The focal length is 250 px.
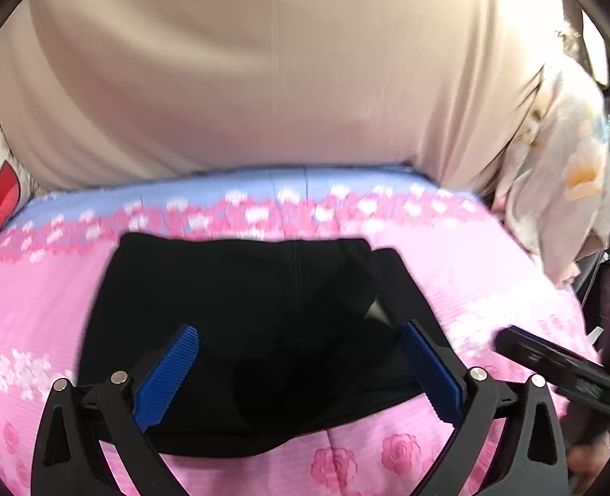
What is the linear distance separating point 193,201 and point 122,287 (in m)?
0.228

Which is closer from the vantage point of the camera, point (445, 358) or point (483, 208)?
point (445, 358)

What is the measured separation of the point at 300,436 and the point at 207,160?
450 millimetres

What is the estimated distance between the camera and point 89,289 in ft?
0.728

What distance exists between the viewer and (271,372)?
7.15 inches

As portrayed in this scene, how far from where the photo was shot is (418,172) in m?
0.565

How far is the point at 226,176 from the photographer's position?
18.27 inches

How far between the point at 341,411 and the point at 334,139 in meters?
0.417

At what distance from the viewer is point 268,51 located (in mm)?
268

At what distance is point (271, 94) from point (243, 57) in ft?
0.241

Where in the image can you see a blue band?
(259, 186)

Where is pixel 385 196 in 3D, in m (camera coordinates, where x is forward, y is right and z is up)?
(0.479, 0.163, 0.104)

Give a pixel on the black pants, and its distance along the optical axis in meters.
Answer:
(235,323), 0.210 meters

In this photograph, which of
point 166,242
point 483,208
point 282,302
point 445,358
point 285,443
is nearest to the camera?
point 445,358

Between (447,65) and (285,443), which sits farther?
(447,65)

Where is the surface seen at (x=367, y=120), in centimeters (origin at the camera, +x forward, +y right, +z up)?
(39.6, 11.3, 22.9)

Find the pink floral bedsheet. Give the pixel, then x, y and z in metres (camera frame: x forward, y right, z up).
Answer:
(481, 279), at (0.329, 0.288, -0.050)

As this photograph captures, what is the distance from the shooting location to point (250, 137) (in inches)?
15.09

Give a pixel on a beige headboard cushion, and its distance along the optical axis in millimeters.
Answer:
(279, 81), 307 millimeters

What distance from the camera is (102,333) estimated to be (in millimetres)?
167

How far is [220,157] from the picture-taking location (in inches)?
16.49

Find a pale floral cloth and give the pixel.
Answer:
[561,182]
